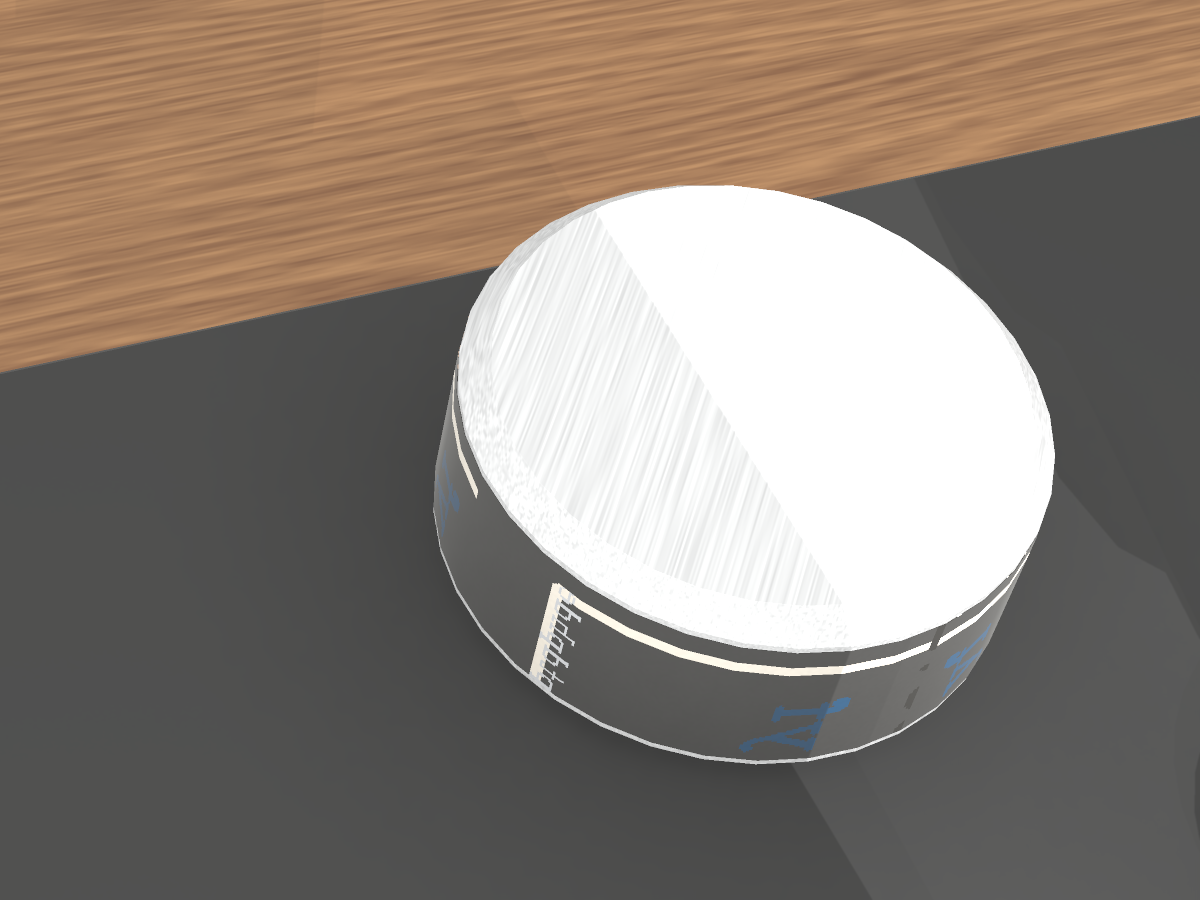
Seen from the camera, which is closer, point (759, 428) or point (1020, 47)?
point (759, 428)

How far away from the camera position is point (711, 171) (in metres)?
1.785

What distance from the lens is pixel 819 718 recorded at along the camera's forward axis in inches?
15.72

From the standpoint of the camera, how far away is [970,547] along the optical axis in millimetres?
396

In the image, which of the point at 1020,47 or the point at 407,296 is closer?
the point at 407,296

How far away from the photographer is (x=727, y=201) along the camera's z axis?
16.98 inches

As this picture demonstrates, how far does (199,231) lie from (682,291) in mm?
1290

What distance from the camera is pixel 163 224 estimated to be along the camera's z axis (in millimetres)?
1680

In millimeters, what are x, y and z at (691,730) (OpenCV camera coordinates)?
(12, 38, 400)

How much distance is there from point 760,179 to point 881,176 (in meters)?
0.078

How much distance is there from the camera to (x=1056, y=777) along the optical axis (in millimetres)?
418

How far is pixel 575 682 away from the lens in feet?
1.318

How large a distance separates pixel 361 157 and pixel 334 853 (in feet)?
4.512

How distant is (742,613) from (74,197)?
1347mm

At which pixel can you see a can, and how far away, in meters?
(738, 472), 0.398 meters

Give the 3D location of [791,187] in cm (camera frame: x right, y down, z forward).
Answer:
(11.6, -15.9, 178.8)

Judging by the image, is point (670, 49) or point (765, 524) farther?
point (670, 49)

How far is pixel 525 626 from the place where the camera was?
402mm
